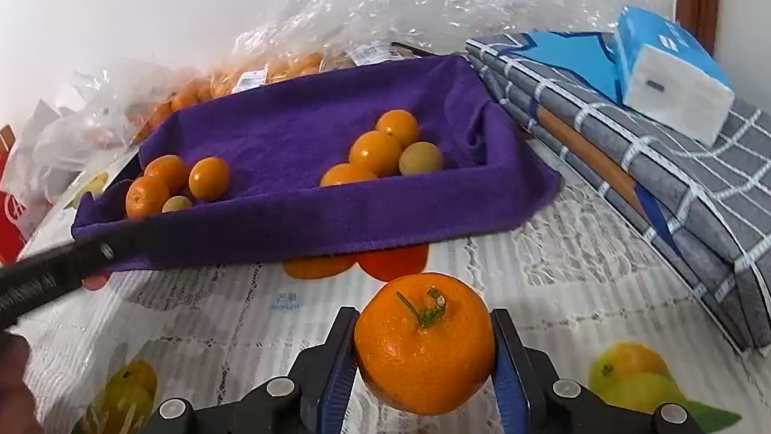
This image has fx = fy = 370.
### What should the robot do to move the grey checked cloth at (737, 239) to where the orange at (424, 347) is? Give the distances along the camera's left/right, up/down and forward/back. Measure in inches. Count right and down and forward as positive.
[-5.6, +1.0, -1.3]

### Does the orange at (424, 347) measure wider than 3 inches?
no

